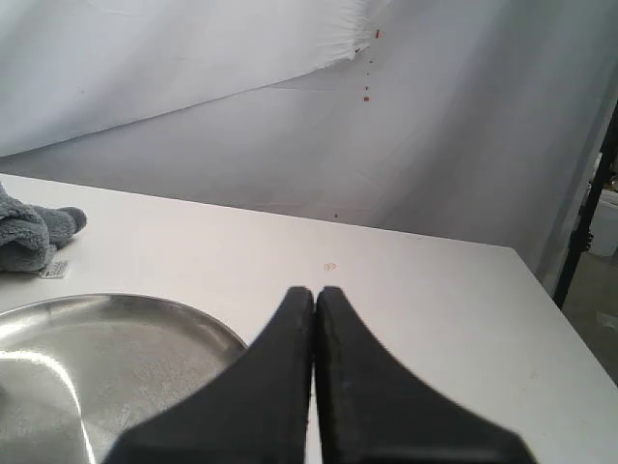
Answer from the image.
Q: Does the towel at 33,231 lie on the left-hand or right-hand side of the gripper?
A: left
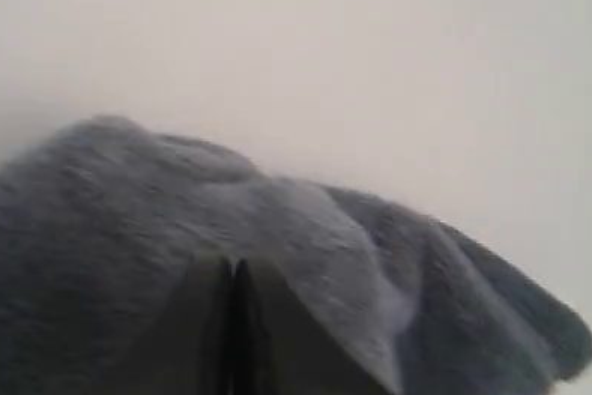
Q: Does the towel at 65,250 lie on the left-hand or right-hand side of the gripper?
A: left
